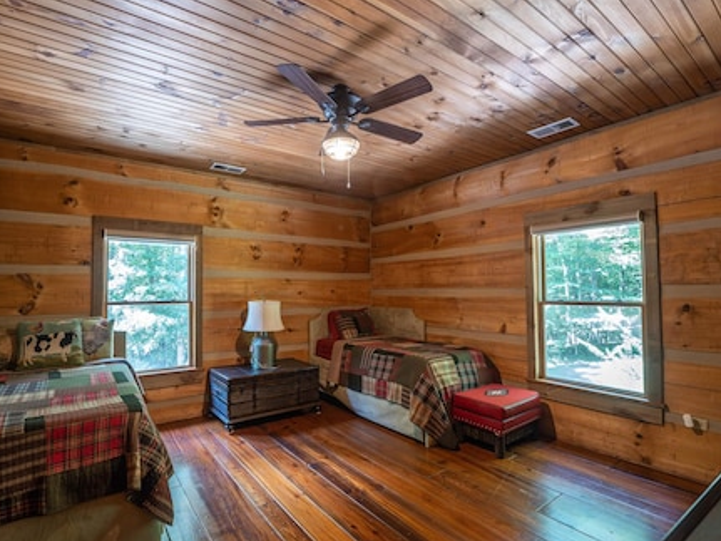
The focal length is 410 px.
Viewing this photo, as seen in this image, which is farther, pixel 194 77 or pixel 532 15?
pixel 194 77

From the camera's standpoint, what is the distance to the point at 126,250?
384cm

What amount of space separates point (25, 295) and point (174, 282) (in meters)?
1.19

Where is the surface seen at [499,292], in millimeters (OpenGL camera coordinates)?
(1317, -207, -3934)

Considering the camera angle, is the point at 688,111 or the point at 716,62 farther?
the point at 688,111

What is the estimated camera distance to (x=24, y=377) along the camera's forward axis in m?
2.68

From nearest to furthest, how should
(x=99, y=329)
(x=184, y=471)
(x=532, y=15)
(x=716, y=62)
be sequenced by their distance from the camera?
(x=532, y=15), (x=716, y=62), (x=184, y=471), (x=99, y=329)

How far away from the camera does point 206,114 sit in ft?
9.55

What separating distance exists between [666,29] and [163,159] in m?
3.86

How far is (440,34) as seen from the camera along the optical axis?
2.04 metres

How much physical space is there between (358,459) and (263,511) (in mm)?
903

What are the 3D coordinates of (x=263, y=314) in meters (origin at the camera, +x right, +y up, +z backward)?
(-1.00, -0.44, -4.09)

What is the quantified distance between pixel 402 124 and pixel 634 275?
2.08 metres

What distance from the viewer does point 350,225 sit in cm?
534

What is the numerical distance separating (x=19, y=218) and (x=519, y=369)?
4505mm

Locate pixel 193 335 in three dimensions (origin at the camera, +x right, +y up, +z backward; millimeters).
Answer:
(-1722, -665, -4084)

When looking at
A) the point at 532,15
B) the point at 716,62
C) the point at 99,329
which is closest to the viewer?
the point at 532,15

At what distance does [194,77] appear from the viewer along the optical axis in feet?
7.89

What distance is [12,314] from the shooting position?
323cm

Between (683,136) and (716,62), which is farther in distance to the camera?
(683,136)

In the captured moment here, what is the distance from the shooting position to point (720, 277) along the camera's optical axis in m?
2.69

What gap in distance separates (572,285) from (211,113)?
3173 millimetres

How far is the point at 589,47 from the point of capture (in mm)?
2185
